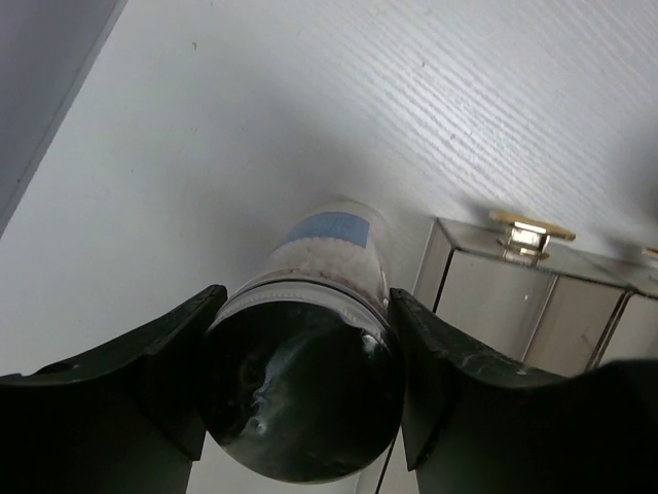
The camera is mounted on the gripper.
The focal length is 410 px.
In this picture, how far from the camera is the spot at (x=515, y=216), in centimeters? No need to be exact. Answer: About 20 centimeters
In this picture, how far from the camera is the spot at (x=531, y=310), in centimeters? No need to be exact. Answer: About 25 centimeters
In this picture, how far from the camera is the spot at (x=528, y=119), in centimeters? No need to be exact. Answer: About 22 centimeters
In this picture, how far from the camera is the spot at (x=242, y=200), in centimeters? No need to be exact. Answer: About 25 centimeters
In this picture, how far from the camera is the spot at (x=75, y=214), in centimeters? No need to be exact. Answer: About 27 centimeters
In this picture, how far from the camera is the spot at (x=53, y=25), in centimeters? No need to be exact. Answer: About 23 centimeters
